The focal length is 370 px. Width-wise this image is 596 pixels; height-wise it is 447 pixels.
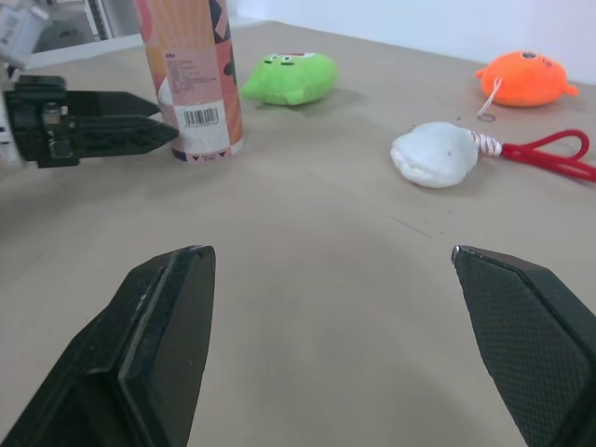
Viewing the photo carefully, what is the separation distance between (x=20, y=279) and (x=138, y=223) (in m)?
0.07

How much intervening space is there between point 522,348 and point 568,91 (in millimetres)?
418

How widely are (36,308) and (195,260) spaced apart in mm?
173

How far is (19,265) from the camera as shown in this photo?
8.89 inches

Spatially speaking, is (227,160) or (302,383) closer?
(302,383)

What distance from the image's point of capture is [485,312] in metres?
0.09

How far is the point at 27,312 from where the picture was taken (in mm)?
196

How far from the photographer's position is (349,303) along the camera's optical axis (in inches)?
7.35

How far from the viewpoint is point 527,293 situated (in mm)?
70

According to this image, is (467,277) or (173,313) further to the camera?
(467,277)

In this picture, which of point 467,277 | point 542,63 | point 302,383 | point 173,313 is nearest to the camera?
point 173,313

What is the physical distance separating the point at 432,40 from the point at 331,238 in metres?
0.45

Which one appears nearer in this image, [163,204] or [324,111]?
[163,204]

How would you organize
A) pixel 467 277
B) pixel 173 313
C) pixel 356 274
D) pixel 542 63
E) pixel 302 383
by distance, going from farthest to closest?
pixel 542 63 → pixel 356 274 → pixel 302 383 → pixel 467 277 → pixel 173 313

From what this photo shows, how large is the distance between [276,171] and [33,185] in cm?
19.9

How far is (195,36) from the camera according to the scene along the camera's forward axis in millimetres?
258

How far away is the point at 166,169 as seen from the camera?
1.021 feet

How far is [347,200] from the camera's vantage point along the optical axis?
262 millimetres

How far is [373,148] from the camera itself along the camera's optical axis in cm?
32.1

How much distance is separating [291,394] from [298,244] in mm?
100

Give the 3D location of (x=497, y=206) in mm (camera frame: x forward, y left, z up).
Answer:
(248, -135, 12)

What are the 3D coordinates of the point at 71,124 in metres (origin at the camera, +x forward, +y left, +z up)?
(0.247, 0.156, 0.068)

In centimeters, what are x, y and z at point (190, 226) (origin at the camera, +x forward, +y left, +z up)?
(24.8, 7.4, -0.2)
